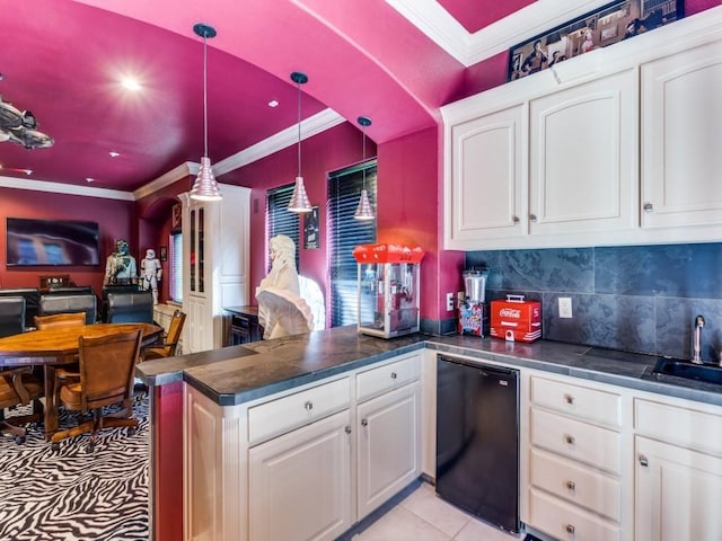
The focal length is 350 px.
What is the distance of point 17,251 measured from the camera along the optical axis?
6371 mm

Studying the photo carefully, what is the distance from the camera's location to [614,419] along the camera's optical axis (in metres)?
1.53

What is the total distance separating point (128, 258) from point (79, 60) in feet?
17.1

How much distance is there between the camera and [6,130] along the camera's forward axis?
9.18 ft

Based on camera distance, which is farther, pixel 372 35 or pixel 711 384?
pixel 372 35

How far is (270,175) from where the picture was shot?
14.2 feet

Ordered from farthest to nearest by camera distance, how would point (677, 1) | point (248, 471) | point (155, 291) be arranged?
1. point (155, 291)
2. point (677, 1)
3. point (248, 471)

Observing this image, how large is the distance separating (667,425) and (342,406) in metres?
1.34

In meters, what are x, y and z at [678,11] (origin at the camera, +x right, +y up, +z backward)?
(1.54, 1.26, -1.71)

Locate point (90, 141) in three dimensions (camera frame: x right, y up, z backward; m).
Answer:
(-3.37, 1.61, -4.39)

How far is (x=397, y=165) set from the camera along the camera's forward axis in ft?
8.53

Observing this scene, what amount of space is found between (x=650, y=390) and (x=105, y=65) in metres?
3.88

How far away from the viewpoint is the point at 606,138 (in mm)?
1739

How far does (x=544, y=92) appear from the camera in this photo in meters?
1.93

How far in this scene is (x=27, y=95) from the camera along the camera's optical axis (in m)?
3.11

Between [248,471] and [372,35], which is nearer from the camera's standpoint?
[248,471]

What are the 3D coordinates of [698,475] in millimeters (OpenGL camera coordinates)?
(1292, -783, -1348)

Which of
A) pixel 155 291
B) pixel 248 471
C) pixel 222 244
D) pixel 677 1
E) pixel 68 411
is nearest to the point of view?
pixel 248 471

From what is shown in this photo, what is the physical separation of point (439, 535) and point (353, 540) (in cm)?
45

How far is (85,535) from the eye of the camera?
1.83 m

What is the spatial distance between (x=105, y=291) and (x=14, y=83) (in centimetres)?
409

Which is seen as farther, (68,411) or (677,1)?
(68,411)

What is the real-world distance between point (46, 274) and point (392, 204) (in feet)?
24.5
